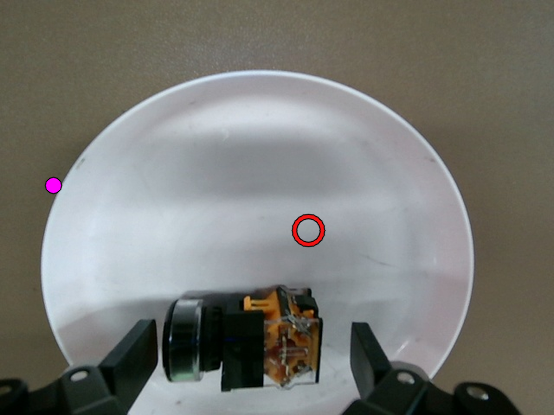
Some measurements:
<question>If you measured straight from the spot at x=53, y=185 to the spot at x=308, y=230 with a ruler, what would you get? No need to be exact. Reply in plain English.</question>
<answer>Roughly 0.11 meters.</answer>
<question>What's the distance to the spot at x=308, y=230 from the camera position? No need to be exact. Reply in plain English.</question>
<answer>That's 0.16 meters.</answer>
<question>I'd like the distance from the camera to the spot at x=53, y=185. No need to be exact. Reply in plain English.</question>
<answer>About 0.15 meters from the camera.</answer>
